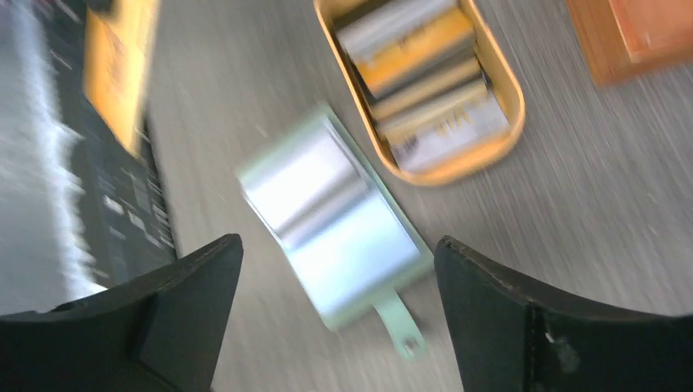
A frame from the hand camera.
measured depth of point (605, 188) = 9.7 in.
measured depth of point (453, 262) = 4.9 in.
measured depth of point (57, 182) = 14.8 in.
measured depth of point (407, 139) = 10.6 in.
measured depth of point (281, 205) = 11.5 in.
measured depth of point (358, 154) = 11.6 in.
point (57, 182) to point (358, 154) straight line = 13.0 in.
